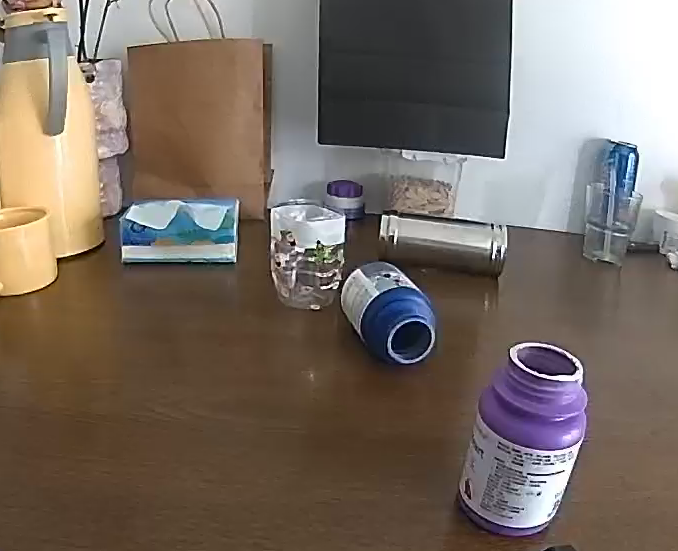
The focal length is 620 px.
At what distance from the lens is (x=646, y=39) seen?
2.784ft

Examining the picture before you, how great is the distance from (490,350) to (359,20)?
45.3cm

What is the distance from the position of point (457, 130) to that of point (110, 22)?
1.727 feet

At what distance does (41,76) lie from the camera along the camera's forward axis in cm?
60.1

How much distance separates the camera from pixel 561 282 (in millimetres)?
729

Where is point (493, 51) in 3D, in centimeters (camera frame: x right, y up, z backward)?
(20.2, 29.1, -74.4)

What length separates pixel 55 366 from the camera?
452mm

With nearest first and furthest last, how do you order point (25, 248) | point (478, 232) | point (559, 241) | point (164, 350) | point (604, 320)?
point (164, 350) → point (25, 248) → point (604, 320) → point (478, 232) → point (559, 241)

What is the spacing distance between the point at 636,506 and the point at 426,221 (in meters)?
0.42

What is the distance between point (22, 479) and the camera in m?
0.32

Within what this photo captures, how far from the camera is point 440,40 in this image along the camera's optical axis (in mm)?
744

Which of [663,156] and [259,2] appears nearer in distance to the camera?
[259,2]

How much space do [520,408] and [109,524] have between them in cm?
22.6

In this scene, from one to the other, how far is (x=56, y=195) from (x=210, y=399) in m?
0.37

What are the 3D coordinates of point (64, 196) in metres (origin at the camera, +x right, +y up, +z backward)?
(-0.312, 0.099, -0.660)

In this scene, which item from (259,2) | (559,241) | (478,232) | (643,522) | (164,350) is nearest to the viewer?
(643,522)

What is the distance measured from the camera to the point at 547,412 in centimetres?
29.1

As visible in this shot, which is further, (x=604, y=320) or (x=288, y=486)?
(x=604, y=320)

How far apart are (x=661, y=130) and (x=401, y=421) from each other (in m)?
0.77

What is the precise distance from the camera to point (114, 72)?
0.80 m

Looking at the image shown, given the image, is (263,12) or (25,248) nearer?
(25,248)

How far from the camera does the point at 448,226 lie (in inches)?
27.55

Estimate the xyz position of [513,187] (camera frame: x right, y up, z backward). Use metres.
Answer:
(0.275, 0.143, -0.943)
